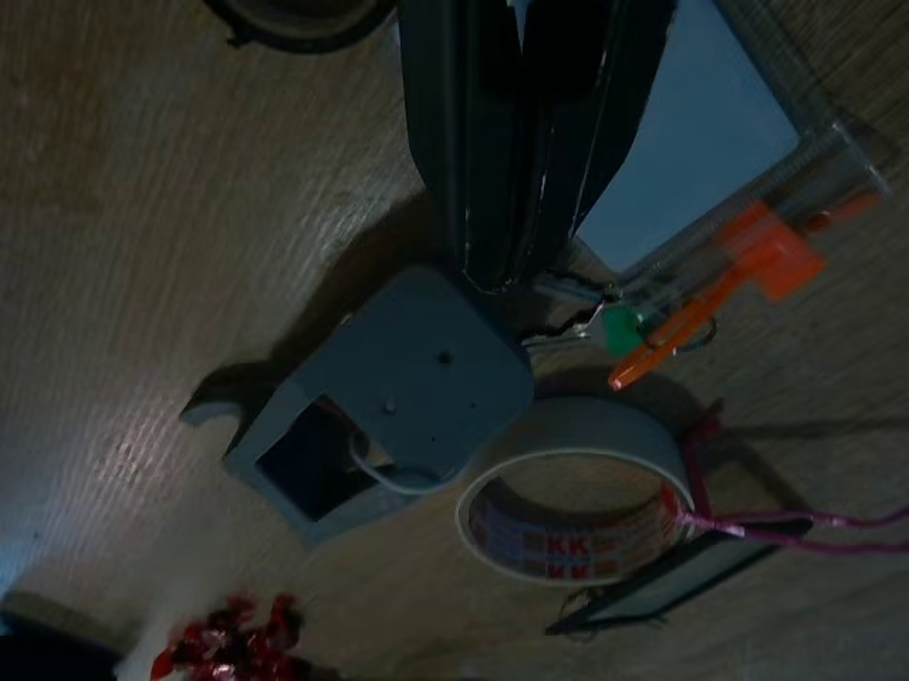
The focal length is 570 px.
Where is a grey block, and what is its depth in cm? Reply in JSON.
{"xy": [399, 385], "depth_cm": 17.2}
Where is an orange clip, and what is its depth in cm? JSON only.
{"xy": [739, 271], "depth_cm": 15.9}
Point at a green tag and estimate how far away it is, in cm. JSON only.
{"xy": [621, 331], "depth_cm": 17.9}
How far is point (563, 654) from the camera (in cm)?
35.6
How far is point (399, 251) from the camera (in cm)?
17.8
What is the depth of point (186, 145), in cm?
16.2
